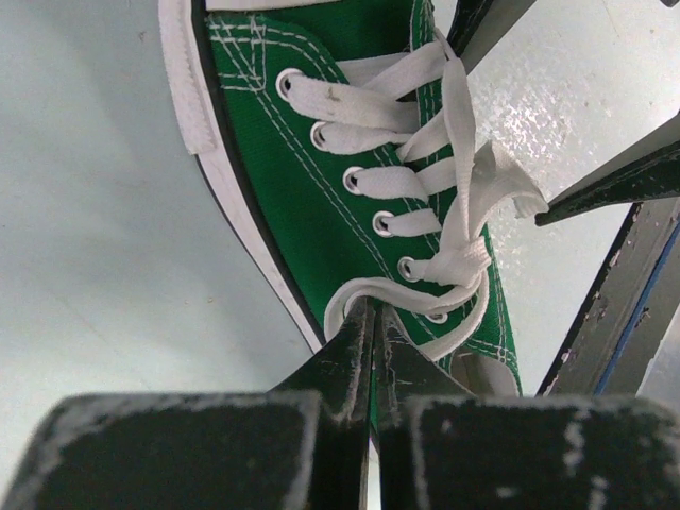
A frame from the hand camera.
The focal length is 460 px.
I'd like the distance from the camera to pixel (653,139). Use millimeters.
134
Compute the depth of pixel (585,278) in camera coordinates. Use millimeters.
294
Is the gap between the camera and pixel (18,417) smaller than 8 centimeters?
no
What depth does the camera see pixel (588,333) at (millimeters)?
307
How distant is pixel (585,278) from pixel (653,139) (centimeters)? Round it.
18
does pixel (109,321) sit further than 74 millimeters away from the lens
yes
